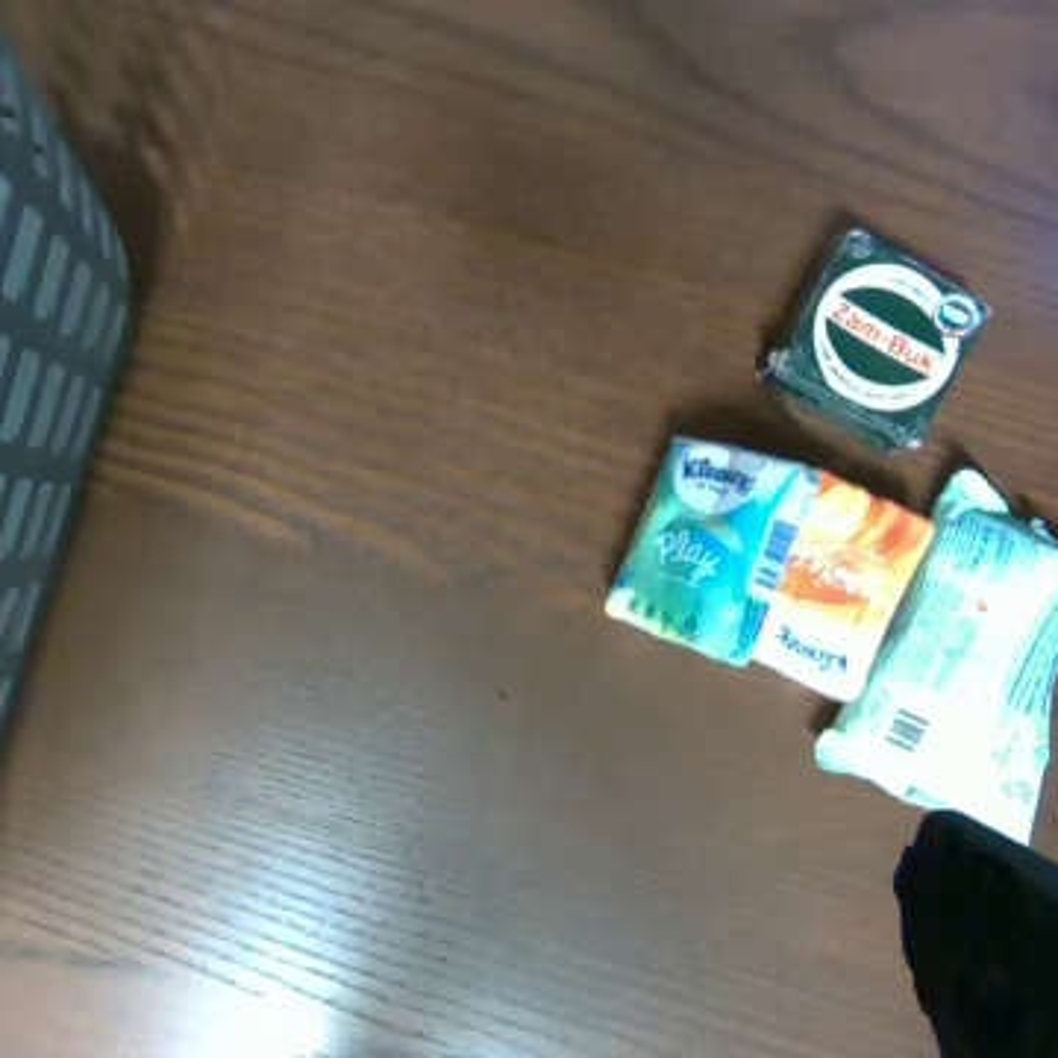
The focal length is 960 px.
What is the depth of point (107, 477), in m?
0.386
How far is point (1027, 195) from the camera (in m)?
0.384
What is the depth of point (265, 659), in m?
0.382
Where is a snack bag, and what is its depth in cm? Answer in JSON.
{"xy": [865, 539], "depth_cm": 35.1}
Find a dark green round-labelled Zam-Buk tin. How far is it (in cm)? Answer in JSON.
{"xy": [889, 321], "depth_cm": 35.9}
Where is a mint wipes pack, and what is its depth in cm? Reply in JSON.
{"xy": [727, 504], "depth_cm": 34.2}
